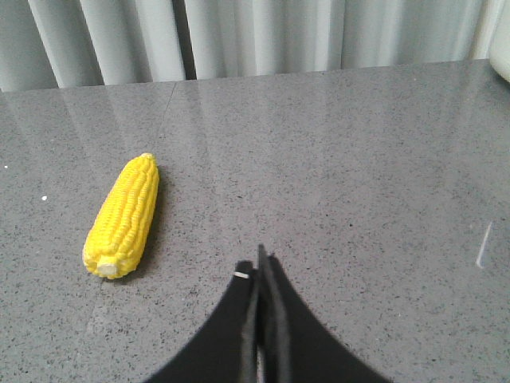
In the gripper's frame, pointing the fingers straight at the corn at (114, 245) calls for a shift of 121 millimeters to the left and 96 millimeters down.
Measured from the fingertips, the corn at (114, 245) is 248 millimeters away.
